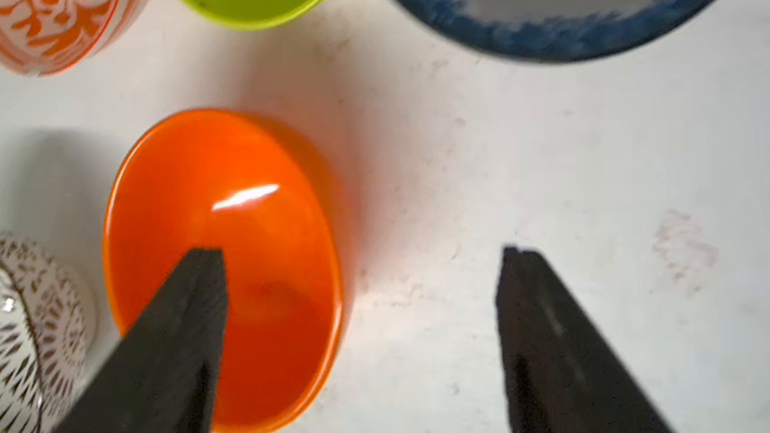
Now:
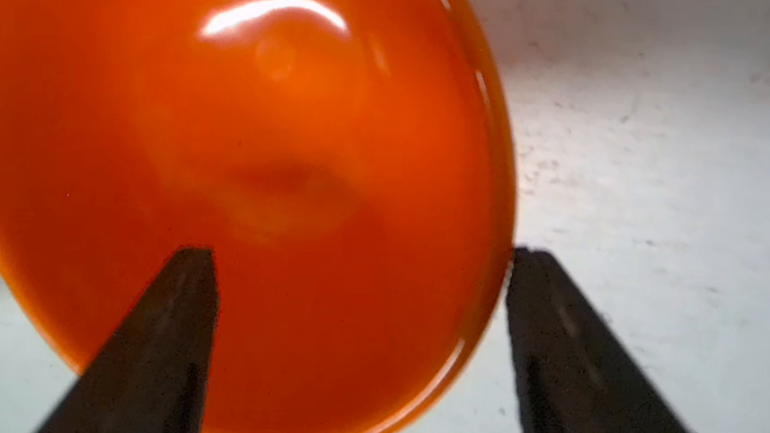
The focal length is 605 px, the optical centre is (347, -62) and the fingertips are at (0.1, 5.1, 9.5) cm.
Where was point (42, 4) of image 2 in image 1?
[150, 191]
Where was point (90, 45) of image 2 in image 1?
[169, 211]
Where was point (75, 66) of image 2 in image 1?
[161, 222]
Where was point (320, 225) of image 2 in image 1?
[286, 319]
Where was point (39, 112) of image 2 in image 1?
[142, 246]
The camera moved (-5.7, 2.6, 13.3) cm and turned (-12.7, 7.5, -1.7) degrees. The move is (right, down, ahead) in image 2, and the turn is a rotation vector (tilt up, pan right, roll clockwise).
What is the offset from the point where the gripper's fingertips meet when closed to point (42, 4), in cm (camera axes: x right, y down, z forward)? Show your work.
Match in image 1: (150, 191)
Lens distortion: small, but non-square pixels can throw off triangulation
Depth ≈ 12.3 cm
Right of the camera = (x − centre x) × depth ÷ focal length = (42 − 347) × 12.3 ÷ 605 = -6.2 cm
Down from the camera = (y − centre y) × depth ÷ focal length = (4 − (-62)) × 12.3 ÷ 605 = 1.3 cm
From the fingertips = (right, down, depth) − fingertips = (-6.2, 1.3, 12.3) − (0.1, 5.1, 9.5) = (-6.3, -3.8, 2.8) cm
Would closing now pinch that exact spot? no
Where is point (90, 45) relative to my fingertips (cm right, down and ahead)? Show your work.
Match in image 1: (169, 211)
Lens distortion: small, but non-square pixels can throw off triangulation
Depth ≈ 13.3 cm
Right of the camera ≈ -5.7 cm
Down from the camera ≈ 2.2 cm
From the fingertips = (right, down, depth) − fingertips = (-5.7, 2.2, 13.3) − (0.1, 5.1, 9.5) = (-5.8, -2.9, 3.8) cm
Would closing now pinch that exact spot? no
